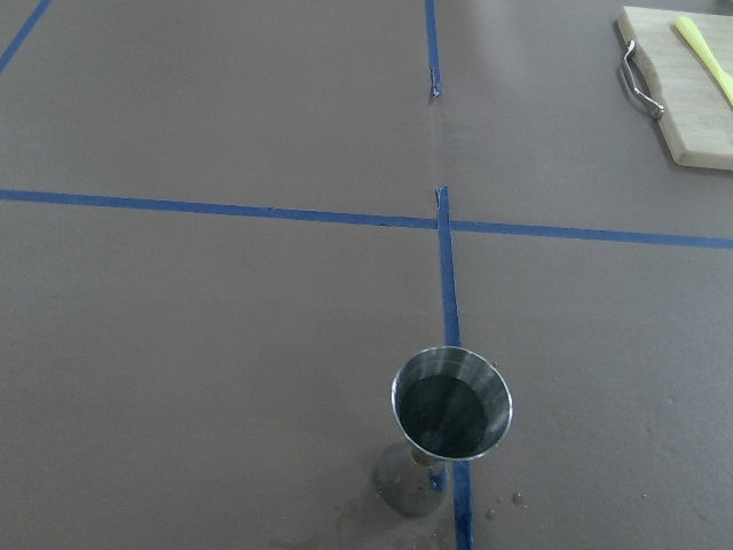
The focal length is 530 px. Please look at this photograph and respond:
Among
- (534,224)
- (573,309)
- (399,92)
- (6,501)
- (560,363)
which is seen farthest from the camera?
(399,92)

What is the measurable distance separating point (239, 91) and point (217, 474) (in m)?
0.34

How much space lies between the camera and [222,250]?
386 millimetres

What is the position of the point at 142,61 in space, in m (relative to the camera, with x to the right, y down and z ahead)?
(-0.213, -0.206, 0.504)

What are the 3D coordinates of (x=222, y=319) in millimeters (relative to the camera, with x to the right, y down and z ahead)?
(-96, 27, 354)

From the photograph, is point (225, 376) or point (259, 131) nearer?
point (225, 376)

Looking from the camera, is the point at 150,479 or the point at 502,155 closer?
the point at 150,479

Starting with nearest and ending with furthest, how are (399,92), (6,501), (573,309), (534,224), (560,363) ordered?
(6,501), (560,363), (573,309), (534,224), (399,92)

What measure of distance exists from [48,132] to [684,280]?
1.706 feet

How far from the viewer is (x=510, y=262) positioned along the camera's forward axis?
397 mm

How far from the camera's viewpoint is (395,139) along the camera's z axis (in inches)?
18.34

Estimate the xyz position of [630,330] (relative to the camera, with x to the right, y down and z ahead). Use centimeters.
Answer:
(18.3, 3.7, 36.9)

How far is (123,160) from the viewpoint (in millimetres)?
430

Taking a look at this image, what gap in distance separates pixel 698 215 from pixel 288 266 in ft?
1.10

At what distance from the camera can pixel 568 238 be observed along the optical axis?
0.41m

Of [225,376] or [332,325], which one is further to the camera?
[332,325]

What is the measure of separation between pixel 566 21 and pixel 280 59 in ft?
1.07

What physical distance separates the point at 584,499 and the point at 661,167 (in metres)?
0.31

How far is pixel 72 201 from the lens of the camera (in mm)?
402

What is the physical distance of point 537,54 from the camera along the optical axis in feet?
1.82

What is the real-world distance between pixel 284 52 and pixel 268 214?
211 mm

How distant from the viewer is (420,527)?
286 mm

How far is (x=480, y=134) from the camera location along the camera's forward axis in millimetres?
477
